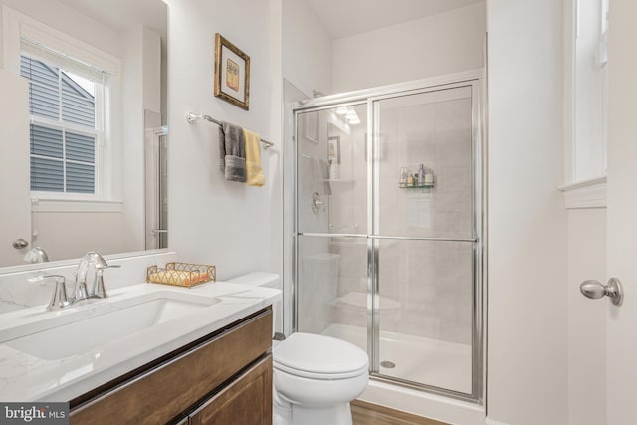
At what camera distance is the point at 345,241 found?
2.23 m

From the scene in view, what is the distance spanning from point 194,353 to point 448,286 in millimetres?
1873

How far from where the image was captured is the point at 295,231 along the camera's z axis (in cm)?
225

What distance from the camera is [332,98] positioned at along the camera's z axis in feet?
7.09

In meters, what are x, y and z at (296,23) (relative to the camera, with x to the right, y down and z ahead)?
(-0.17, -1.42, 2.29)

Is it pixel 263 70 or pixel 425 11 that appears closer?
pixel 263 70

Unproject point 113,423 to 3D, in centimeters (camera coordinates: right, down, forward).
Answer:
(-37, 39, 56)

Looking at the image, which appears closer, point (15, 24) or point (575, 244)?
point (15, 24)

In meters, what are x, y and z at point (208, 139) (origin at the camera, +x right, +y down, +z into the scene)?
(-0.56, -0.37, 1.54)

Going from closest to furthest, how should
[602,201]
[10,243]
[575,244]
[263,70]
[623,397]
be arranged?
[623,397], [10,243], [602,201], [575,244], [263,70]

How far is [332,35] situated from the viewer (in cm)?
289

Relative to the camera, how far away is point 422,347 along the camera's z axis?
7.32 ft

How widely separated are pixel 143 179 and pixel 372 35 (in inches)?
98.5

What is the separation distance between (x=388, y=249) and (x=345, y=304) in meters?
0.56

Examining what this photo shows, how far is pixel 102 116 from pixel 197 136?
429 millimetres

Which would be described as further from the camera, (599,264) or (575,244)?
(575,244)

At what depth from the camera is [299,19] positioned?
234cm

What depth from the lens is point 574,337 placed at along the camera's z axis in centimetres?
136

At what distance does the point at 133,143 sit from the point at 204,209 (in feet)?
1.45

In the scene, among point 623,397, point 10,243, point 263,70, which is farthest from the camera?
point 263,70

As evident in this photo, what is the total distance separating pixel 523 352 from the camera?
4.89ft

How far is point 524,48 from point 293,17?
60.9 inches

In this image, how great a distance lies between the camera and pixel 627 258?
1.89 ft
